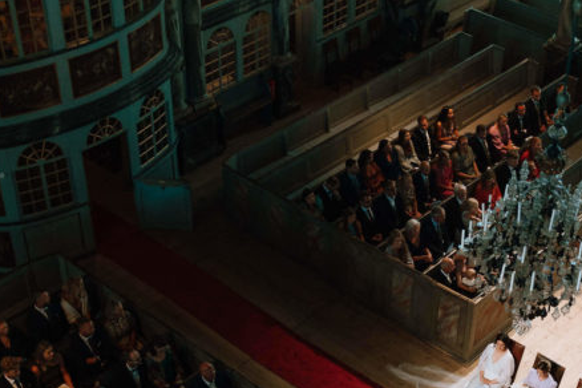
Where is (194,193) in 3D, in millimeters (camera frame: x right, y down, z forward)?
(-1462, 4, 16479)

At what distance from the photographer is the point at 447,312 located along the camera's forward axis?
13224 millimetres

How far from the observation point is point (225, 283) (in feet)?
48.6

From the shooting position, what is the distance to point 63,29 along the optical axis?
1356cm

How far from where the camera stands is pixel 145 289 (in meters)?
14.7

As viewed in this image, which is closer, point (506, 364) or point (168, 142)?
point (506, 364)

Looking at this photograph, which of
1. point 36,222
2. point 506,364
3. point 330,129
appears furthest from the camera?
point 330,129

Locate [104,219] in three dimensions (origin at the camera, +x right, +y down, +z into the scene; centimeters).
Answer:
(-276, 40, 1608)

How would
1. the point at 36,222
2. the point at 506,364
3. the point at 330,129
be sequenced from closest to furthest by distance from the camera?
1. the point at 506,364
2. the point at 36,222
3. the point at 330,129

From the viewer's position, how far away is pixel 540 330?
1374cm

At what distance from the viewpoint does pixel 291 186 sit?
53.0 ft

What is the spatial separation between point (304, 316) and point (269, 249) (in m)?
1.61

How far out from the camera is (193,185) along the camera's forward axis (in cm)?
1670

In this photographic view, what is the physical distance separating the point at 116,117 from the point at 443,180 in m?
4.81

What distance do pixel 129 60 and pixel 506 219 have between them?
6.40 m

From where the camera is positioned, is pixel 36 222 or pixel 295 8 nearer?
pixel 36 222

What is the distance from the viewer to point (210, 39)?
17514mm

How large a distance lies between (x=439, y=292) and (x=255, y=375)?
2.52 meters

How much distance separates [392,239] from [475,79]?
245 inches

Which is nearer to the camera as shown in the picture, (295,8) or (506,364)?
(506,364)

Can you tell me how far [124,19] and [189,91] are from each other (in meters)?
3.18

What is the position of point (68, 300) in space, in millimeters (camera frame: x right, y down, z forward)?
(-2719, 1323, 13207)

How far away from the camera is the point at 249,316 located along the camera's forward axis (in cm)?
1420
